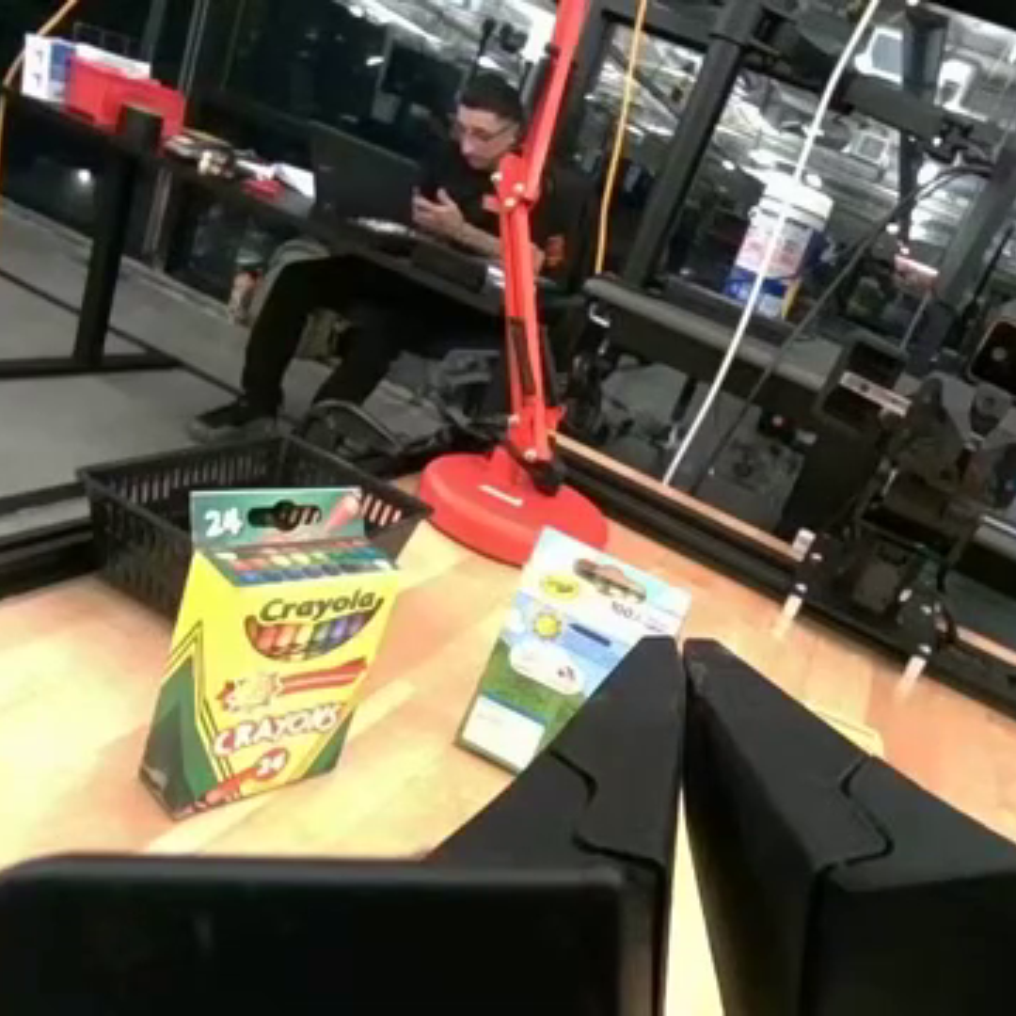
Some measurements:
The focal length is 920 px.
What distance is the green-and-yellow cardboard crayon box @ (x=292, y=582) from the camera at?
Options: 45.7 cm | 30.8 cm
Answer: 30.8 cm
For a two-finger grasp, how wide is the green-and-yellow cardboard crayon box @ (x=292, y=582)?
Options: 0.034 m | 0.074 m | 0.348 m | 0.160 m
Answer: 0.074 m
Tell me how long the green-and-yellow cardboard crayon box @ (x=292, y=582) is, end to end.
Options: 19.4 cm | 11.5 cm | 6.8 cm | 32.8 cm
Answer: 11.5 cm
